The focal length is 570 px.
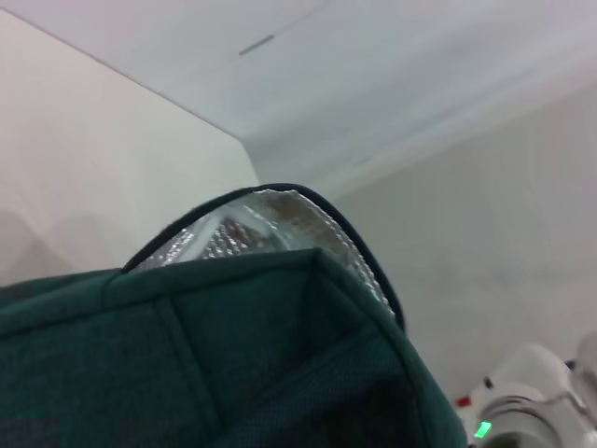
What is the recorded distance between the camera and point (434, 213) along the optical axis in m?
1.400

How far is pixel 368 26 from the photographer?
640 mm

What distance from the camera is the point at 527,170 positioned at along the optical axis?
53.46 inches

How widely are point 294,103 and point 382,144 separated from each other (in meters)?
0.415

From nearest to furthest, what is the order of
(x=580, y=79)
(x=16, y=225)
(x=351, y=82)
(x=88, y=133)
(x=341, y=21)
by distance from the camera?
1. (x=16, y=225)
2. (x=88, y=133)
3. (x=341, y=21)
4. (x=351, y=82)
5. (x=580, y=79)

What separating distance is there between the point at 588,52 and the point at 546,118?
0.309 m

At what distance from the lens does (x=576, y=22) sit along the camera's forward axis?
0.875 m

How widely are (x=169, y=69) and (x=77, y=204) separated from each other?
0.224m

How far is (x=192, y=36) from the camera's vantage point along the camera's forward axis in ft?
1.762

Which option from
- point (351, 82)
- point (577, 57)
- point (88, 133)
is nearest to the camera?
point (88, 133)

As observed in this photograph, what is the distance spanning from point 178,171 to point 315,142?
0.422 metres

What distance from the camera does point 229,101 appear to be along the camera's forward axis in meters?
0.705

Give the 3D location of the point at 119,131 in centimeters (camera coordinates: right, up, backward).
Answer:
(-15.6, 8.6, -51.6)

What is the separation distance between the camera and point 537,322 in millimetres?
1350

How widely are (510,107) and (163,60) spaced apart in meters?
0.920

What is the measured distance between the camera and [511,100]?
1.190 m

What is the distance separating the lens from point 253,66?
637 millimetres

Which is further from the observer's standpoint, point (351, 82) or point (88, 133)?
point (351, 82)

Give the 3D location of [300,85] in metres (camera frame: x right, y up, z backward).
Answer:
(0.011, 0.182, -0.731)

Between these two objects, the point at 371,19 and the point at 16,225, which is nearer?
the point at 16,225

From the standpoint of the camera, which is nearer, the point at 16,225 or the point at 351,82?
the point at 16,225

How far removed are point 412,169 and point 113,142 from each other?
1.023 metres

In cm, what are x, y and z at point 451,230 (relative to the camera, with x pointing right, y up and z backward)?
(38.7, -0.9, -139.2)
